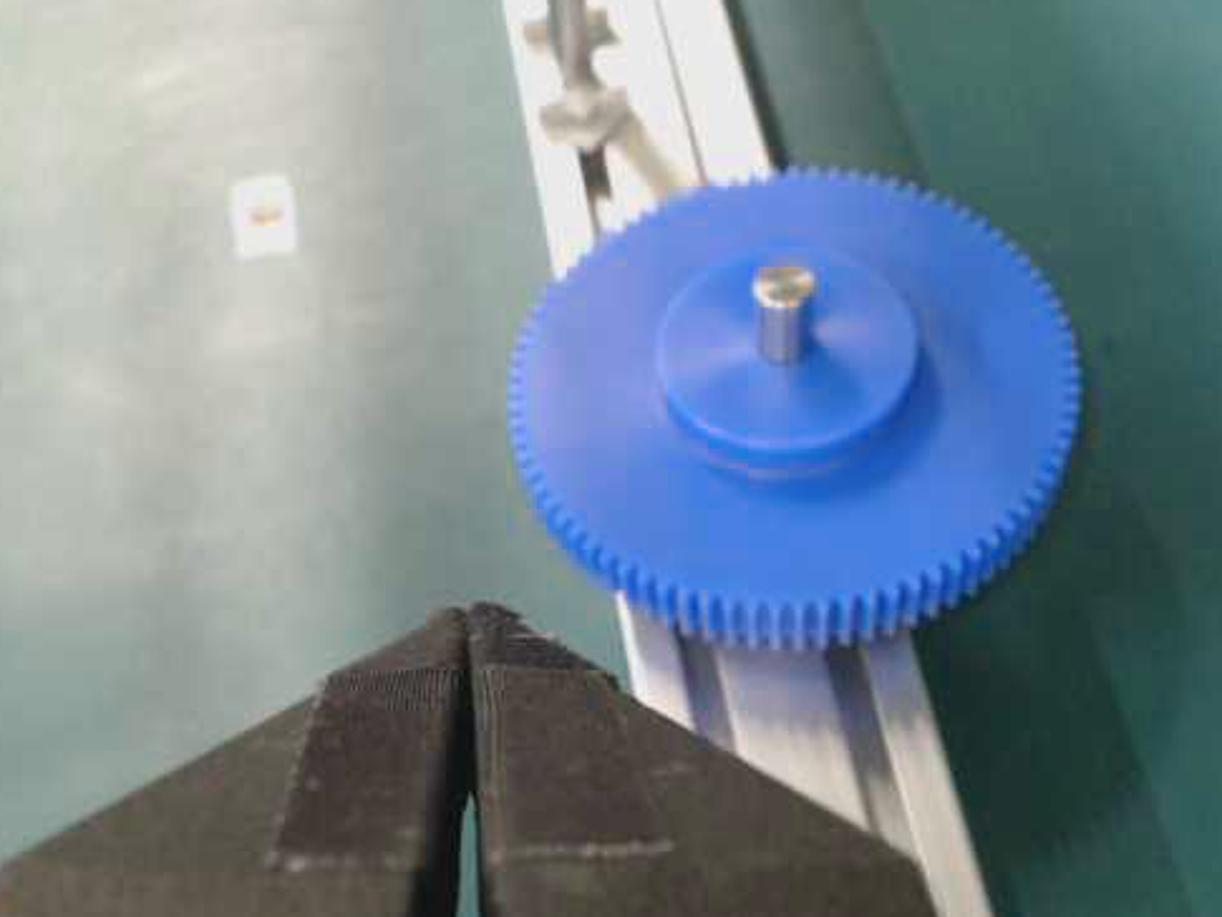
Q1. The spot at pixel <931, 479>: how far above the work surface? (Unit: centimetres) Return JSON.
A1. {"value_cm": 5.2}

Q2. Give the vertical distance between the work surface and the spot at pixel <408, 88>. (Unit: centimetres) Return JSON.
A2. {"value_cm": 0.0}

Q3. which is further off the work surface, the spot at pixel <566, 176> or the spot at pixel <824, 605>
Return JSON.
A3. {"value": "spot at pixel <824, 605>"}

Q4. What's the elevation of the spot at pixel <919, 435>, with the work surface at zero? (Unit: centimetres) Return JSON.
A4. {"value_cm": 5.2}

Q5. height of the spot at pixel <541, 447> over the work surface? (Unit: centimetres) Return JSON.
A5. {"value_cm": 5.2}

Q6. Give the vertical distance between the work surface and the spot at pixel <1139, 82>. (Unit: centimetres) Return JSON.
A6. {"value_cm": 0.0}

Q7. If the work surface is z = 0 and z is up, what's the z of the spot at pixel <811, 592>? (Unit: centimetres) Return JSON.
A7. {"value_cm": 5.0}

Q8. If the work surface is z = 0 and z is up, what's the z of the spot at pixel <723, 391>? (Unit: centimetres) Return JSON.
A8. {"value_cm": 6.1}

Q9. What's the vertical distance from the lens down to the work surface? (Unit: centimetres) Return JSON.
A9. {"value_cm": 33.1}

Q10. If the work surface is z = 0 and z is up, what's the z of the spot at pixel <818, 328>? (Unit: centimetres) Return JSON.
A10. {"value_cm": 6.3}

